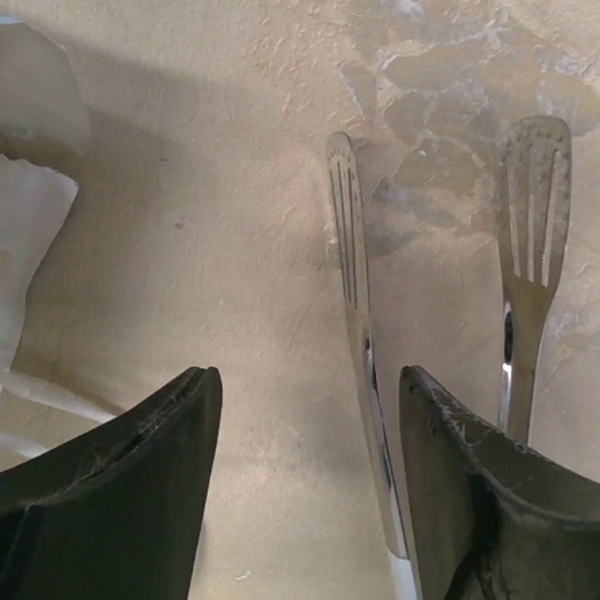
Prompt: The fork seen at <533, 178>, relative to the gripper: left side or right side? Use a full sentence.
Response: Measured against the claw, the fork seen at <533, 178> lies right.

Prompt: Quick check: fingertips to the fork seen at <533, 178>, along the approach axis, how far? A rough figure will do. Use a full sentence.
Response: Depth-wise, along the approach, the fork seen at <533, 178> lies in front of the fingers by 0.09 metres.

